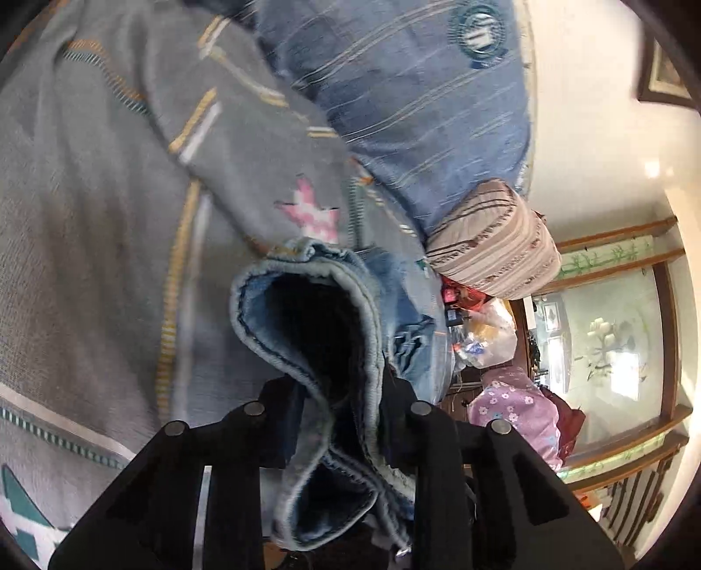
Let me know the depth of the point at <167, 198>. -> 121 mm
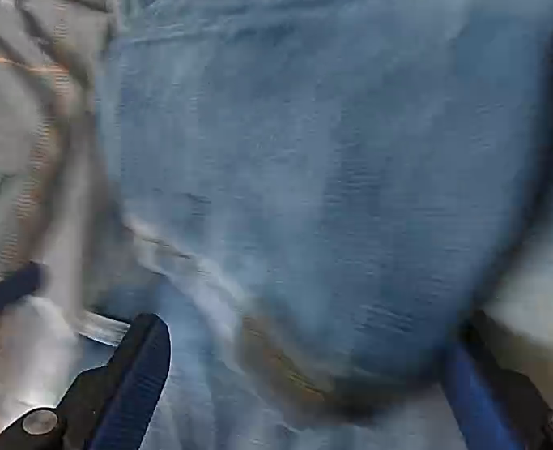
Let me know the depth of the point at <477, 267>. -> 103 mm
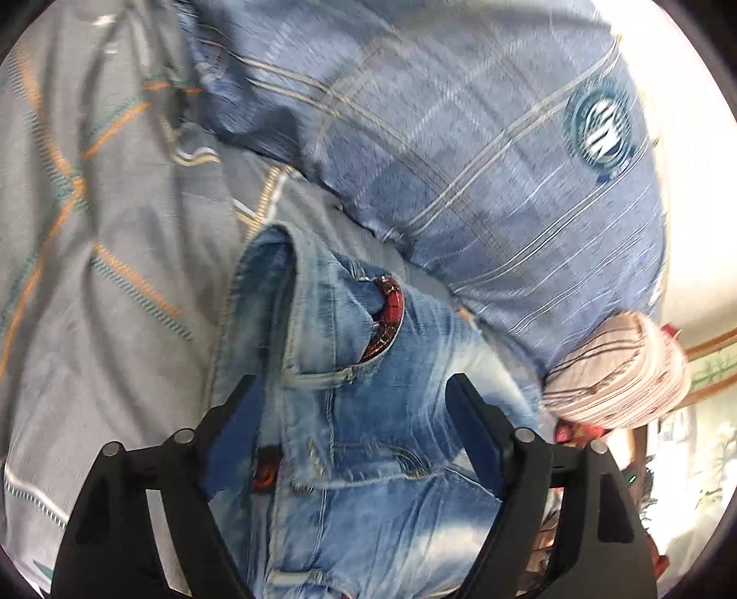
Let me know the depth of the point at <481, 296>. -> 368 mm
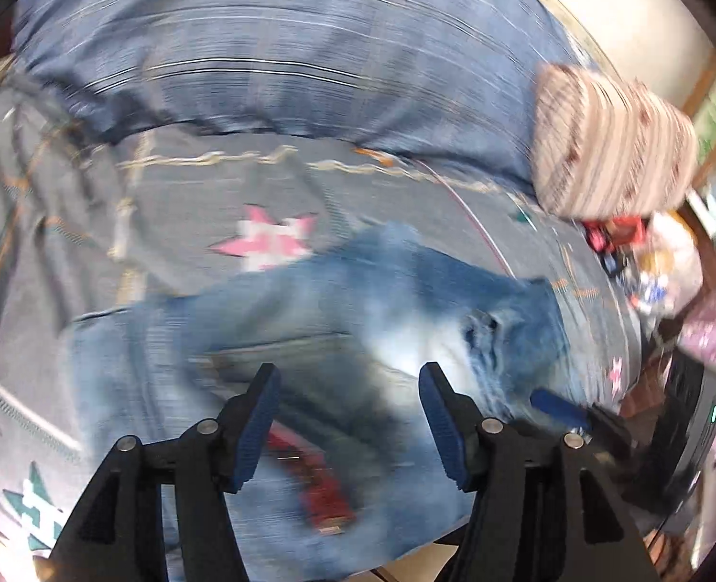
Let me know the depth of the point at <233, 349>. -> 149 mm
